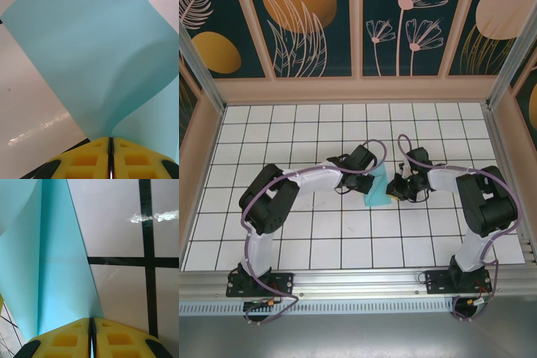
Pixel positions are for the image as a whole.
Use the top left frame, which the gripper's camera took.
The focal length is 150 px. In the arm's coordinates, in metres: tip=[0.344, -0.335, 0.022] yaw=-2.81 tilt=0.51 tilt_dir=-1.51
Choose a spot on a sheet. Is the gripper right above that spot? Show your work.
Sheet: at (103, 67)
Going straight down, the gripper lands at: (108, 137)
Error right in the picture ≈ -0.004 m
Error up in the picture ≈ 0.051 m
Picture right, in the arm's axes = (cos(yaw), sin(yaw)) = (cos(-2.81), sin(-2.81)) = (-0.946, -0.326)
Picture up, in the arm's axes = (-sin(yaw), cos(yaw)) = (0.326, -0.946)
Move = error right × picture right + error up × picture up = -0.004 × (-0.946, -0.326) + 0.051 × (0.326, -0.946) = (0.020, -0.047) m
New position = tip + move = (0.344, -0.335) + (0.020, -0.047) = (0.364, -0.382) m
Length of the move = √(0.020² + (-0.047)²) = 0.051 m
Lined up (within 0.02 m)? 0.051 ≥ 0.02, so no
